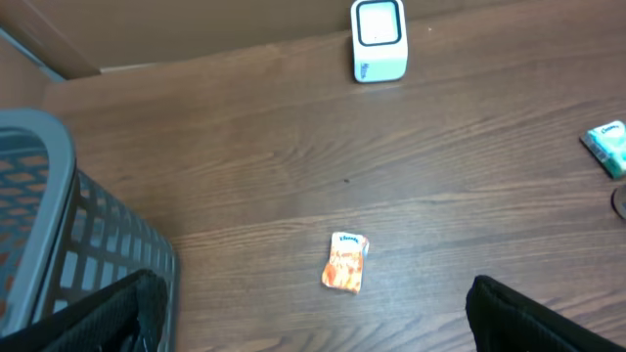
Input: Check whether the small orange tissue pack sits less than 30 in away from the jaw tips.
Output: Yes
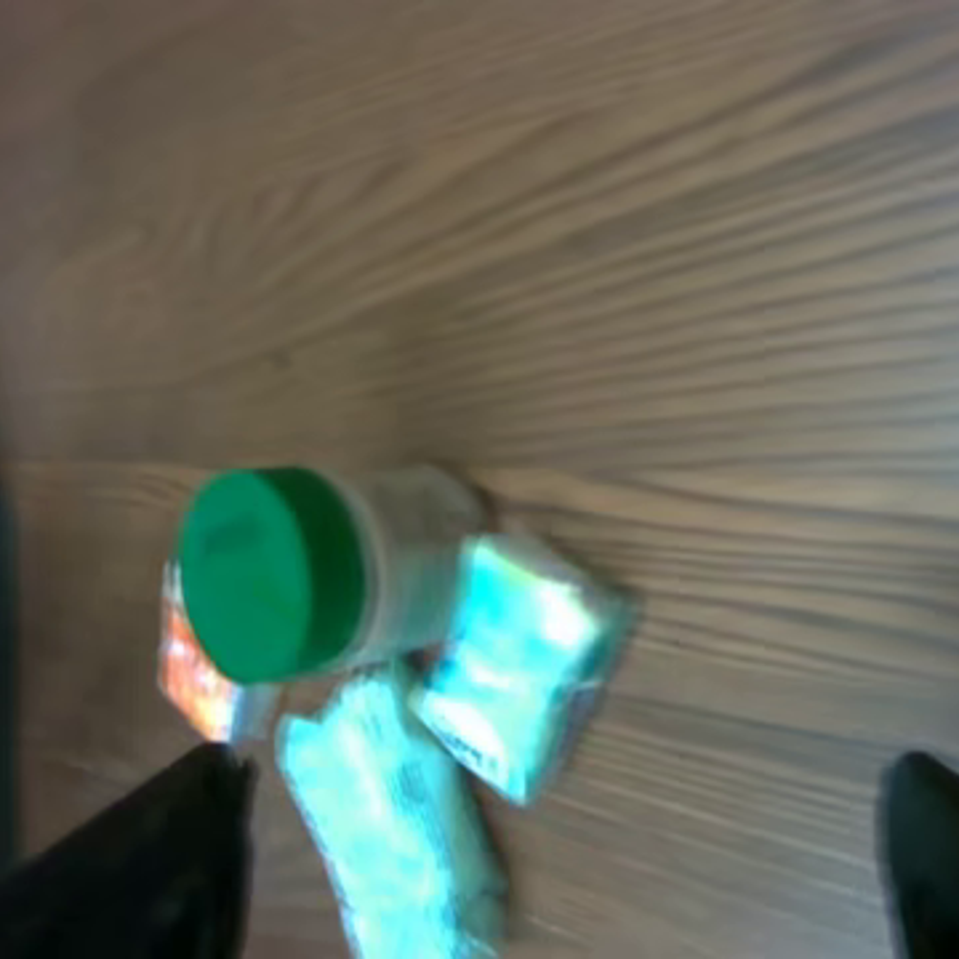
Input: Check whether the green-lidded jar located at [278, 571] sits less than 5.2 in away from the jaw tips.
Output: No
